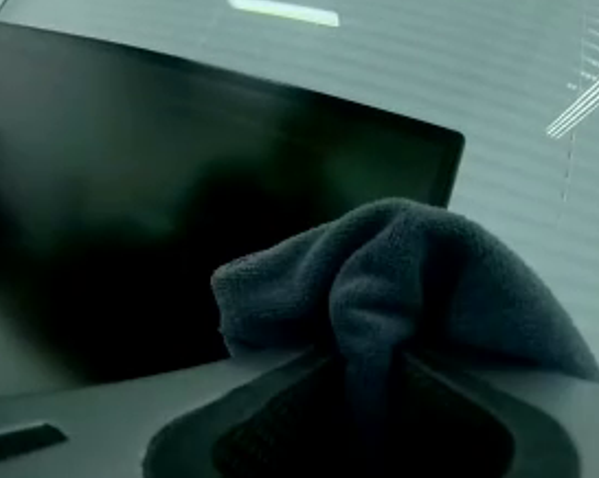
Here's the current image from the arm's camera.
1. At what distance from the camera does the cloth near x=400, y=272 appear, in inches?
3.7
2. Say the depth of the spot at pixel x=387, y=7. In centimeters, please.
31.6
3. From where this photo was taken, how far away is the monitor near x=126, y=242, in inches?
6.0
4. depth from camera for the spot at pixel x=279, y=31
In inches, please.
13.7
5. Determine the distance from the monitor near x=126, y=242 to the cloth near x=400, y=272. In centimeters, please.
12.4
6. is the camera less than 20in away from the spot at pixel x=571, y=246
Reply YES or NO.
YES
